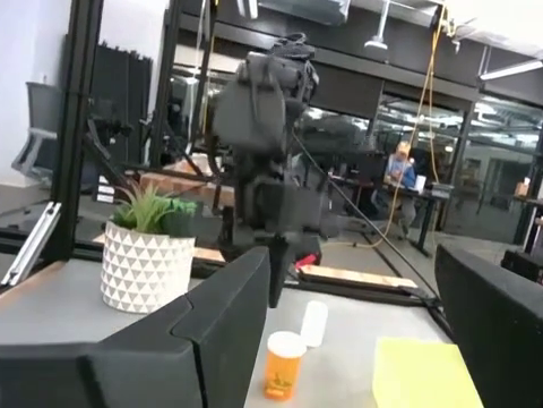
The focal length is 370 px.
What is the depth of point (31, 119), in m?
3.061
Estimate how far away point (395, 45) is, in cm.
471.3
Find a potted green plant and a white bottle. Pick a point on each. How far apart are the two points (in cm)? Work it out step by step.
Potted green plant: pixel (148, 231), depth ≈ 54.2 cm
White bottle: pixel (317, 309), depth ≈ 55.7 cm
Difference in the image plane ≈ 27.6 cm
Depth difference = 55.7 - 54.2 = 1.5 cm
Straight-line distance = √(difference in the image plane² + depth difference²) = √(27.6² + 1.5²) = 27.6 cm
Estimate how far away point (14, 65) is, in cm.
336.0
